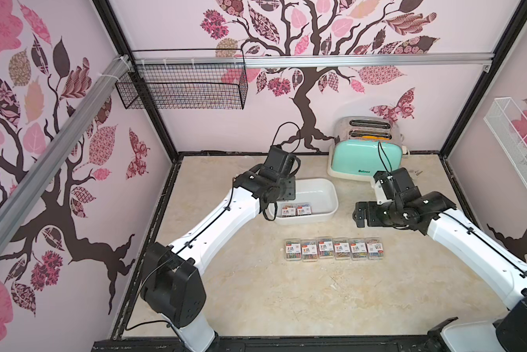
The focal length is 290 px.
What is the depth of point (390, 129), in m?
1.08
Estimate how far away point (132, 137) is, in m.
0.97
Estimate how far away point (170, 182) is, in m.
1.21
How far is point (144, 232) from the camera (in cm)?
105.0
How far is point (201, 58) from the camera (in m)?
0.94
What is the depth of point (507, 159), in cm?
84.8
